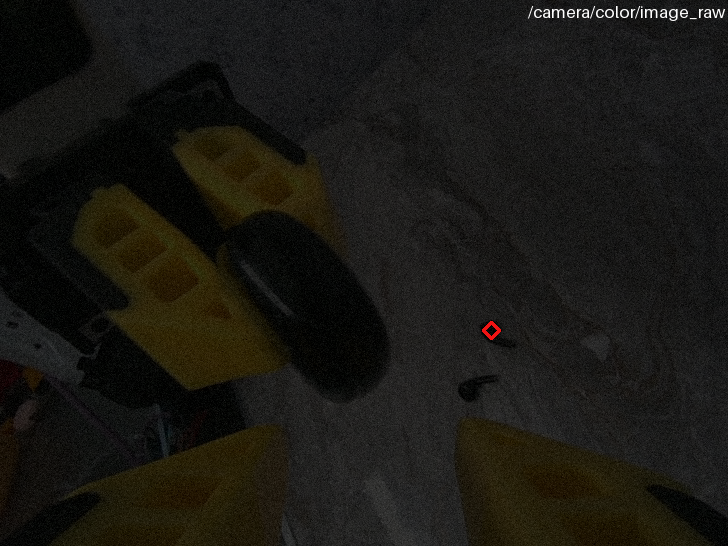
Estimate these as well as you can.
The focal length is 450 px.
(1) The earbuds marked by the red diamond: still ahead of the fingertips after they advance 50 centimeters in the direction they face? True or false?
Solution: false
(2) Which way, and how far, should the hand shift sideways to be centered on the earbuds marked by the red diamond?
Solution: right 10.2 centimeters
